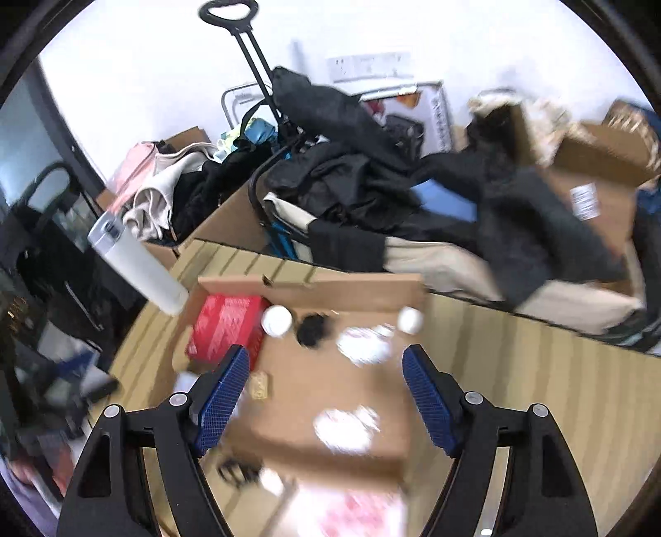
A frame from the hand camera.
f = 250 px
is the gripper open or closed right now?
wide open

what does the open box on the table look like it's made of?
it looks like it's made of brown cardboard.

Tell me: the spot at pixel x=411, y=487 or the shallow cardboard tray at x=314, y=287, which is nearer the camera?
the spot at pixel x=411, y=487

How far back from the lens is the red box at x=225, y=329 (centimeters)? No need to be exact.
approx. 32 centimetres

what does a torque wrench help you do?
it lets you tighten a bolt or nut to a set amount of torque.

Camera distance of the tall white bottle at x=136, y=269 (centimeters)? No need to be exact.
approx. 32 centimetres

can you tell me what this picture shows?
a two-jawed gripper is held over a table with an open box of small items, and there are piles of clothes and bags behind it.

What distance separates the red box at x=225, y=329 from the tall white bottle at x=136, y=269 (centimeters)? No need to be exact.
approx. 18 centimetres

